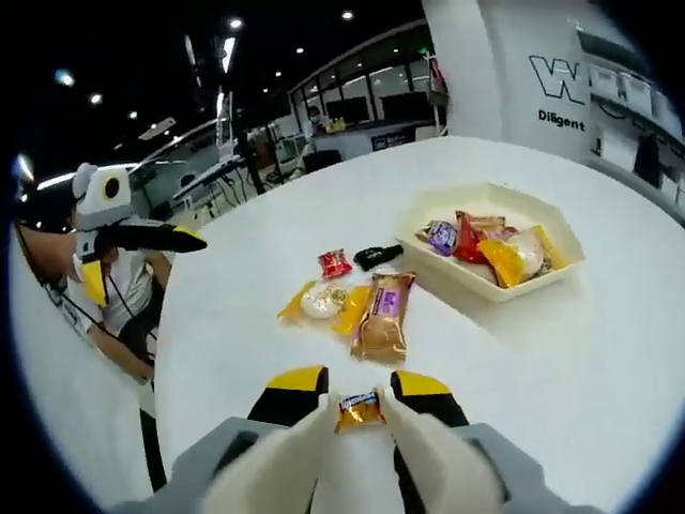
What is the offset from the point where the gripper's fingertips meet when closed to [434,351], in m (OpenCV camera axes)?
(0.044, 0.005, 0.018)

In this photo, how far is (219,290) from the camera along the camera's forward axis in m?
0.26

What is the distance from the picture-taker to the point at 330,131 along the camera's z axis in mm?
2386

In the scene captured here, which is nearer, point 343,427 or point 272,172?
point 343,427

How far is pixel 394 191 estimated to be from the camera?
0.39 meters

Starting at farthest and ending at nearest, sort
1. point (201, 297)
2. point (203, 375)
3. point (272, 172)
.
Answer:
point (272, 172)
point (201, 297)
point (203, 375)

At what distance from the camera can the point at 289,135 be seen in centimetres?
453.3

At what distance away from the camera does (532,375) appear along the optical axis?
106 millimetres

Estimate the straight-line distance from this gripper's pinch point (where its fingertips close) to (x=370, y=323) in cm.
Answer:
3.5

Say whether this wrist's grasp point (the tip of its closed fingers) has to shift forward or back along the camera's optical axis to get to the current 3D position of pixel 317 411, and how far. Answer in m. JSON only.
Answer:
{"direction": "back", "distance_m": 0.062}

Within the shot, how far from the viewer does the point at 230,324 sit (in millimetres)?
206

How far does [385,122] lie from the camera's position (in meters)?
2.30

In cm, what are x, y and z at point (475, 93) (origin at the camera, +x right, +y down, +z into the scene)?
(122.1, -176.0, 154.1)

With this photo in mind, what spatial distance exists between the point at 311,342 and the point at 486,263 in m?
0.17

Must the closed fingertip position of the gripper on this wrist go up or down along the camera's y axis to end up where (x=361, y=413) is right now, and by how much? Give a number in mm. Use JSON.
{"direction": "down", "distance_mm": 33}

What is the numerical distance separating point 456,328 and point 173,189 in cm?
593.5

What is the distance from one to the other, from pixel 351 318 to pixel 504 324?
123mm

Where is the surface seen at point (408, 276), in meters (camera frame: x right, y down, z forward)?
(0.047, 0.008, 0.196)

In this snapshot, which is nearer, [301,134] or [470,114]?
[470,114]

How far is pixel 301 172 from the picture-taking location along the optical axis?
3.27 meters

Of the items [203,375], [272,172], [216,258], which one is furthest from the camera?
[272,172]

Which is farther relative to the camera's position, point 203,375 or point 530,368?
point 203,375

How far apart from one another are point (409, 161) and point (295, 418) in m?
0.62

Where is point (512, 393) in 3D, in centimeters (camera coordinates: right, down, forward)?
(10.1, 8.2, 10.3)

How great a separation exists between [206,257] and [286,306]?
26.1 cm

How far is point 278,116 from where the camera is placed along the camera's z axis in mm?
2162

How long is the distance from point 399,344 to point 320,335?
2.65 inches
